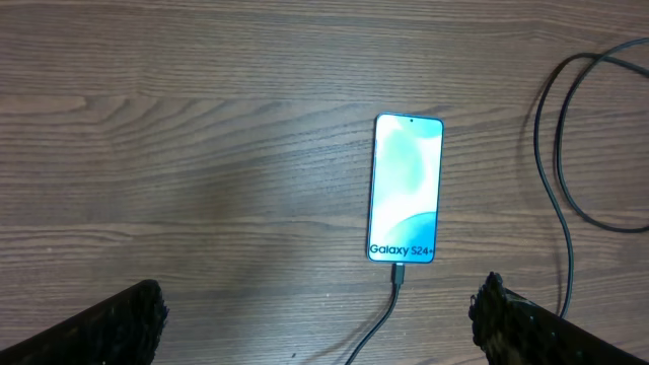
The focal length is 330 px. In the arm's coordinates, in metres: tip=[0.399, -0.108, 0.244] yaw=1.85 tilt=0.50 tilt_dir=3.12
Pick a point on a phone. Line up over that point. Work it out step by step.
Phone: pixel (409, 135)
Where the gripper would land: (285, 218)
Gap right in the picture ≈ 0.129 m
Gap up in the picture ≈ 0.089 m
Picture right, in the arm's axes = (cos(yaw), sin(yaw)) = (cos(1.85), sin(1.85)) = (-0.276, 0.961)
Picture up, in the arm's axes = (-sin(yaw), cos(yaw)) = (-0.961, -0.276)
Move = gap right × picture right + gap up × picture up = 0.129 × (-0.276, 0.961) + 0.089 × (-0.961, -0.276) = (-0.121, 0.099) m
Target = tip + move = (0.399, -0.108) + (-0.121, 0.099) = (0.278, -0.009) m
Distance to move = √((-0.121)² + 0.099²) = 0.156 m
Lined up to begin with (within 0.02 m)? 0.156 ≥ 0.02, so no
